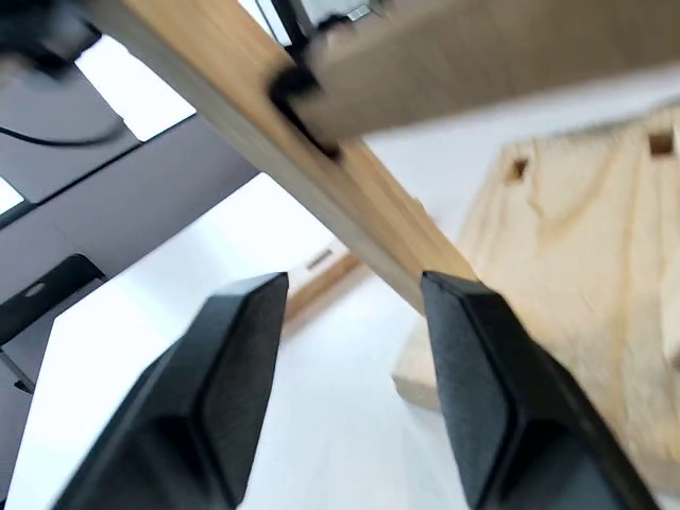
Is pixel (499, 224) in excess of 0.09 m from the lens? Yes
How much farther from the camera is pixel (619, 241) than pixel (641, 323)? ~0.035 m
How far does the camera sit from pixel (640, 264)? ~0.153 m
How far is pixel (605, 15) from me, looking through this camera? ~0.058 m
How far from the camera would you say pixel (260, 296) is? ~0.078 m
What's the camera's distance to pixel (562, 244)? ~0.183 m
